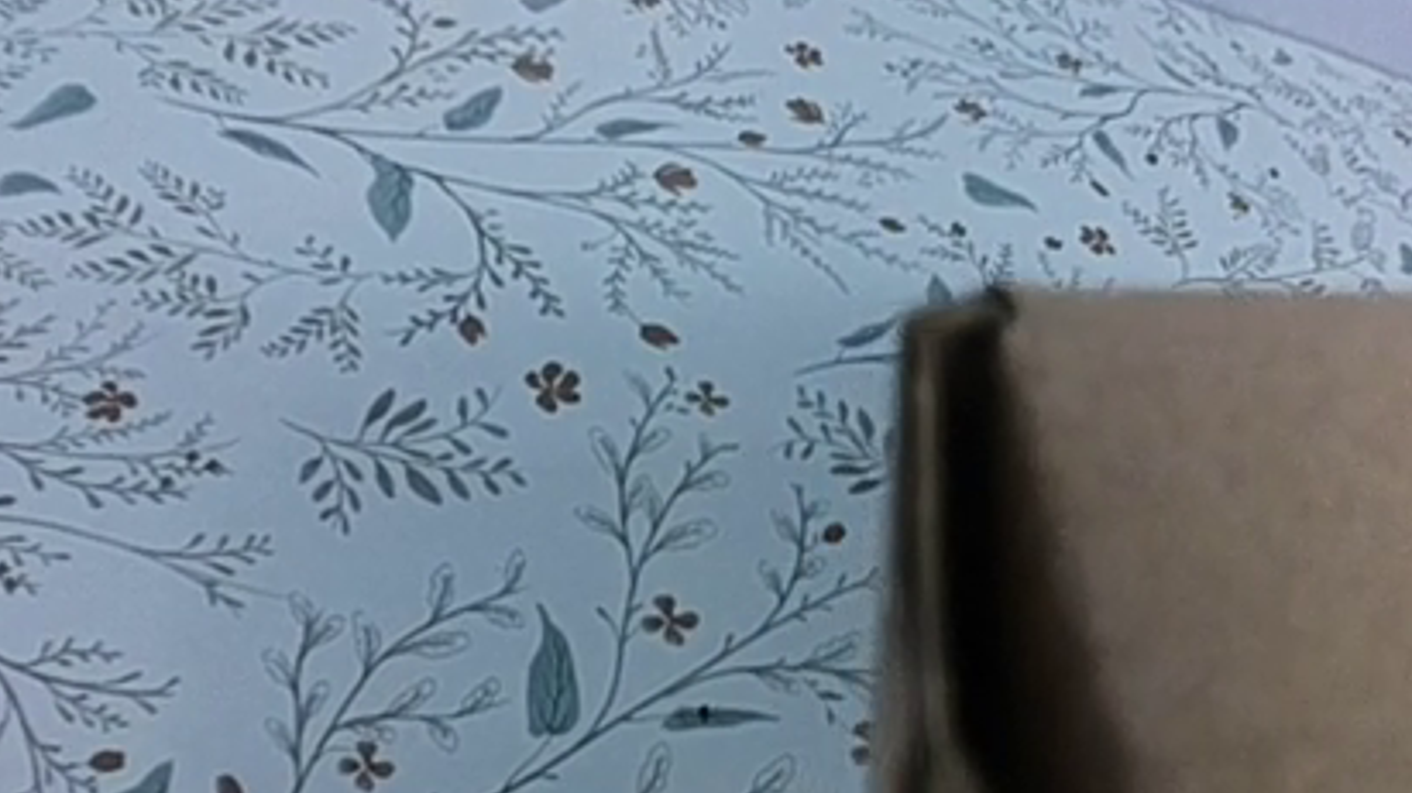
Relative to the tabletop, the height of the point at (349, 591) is 0.0 cm.
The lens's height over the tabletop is 26.5 cm.
